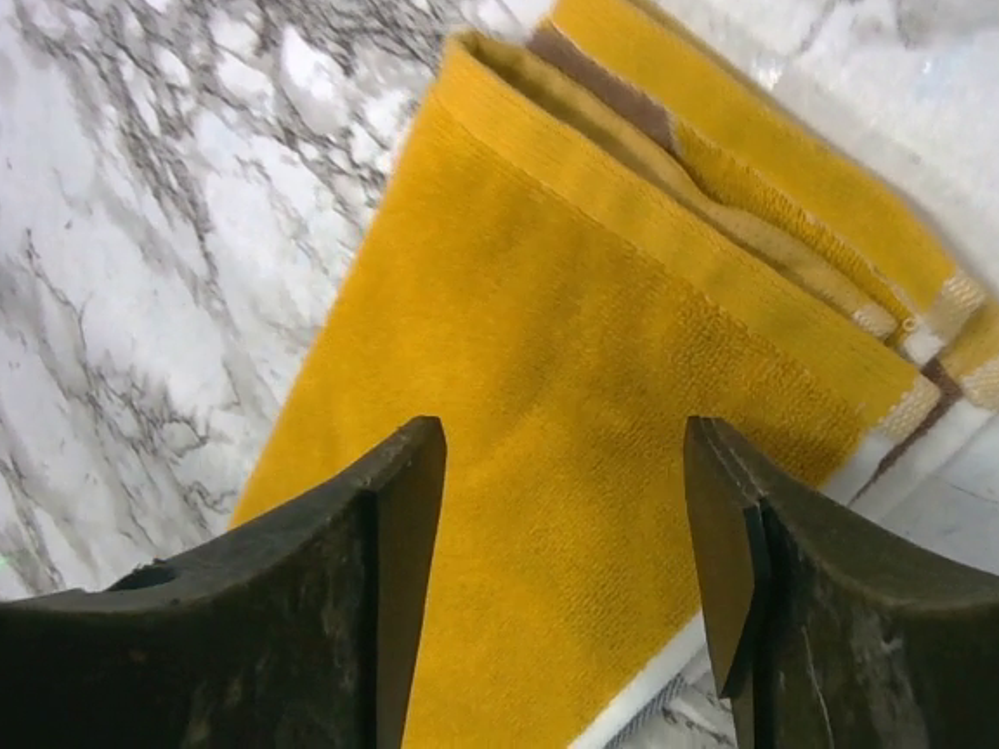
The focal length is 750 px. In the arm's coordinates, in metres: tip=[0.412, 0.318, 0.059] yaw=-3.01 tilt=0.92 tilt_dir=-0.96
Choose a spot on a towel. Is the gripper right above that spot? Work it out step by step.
Towel: pixel (587, 299)
Going straight down, the gripper lands at: (628, 409)
Error right in the picture ≈ -0.008 m
Error up in the picture ≈ 0.025 m
Picture right, in the arm's axes = (cos(yaw), sin(yaw)) = (cos(-3.01), sin(-3.01)) = (-0.991, -0.131)
Picture up, in the arm's axes = (-sin(yaw), cos(yaw)) = (0.131, -0.991)
Move = error right * picture right + error up * picture up = -0.008 * (-0.991, -0.131) + 0.025 * (0.131, -0.991) = (0.011, -0.024) m
Target = tip + move = (0.412, 0.318) + (0.011, -0.024) = (0.423, 0.294) m
Length of the move = sqrt(0.011^2 + (-0.024)^2) = 0.026 m
Lined up (within 0.02 m)? 0.026 >= 0.02, so no
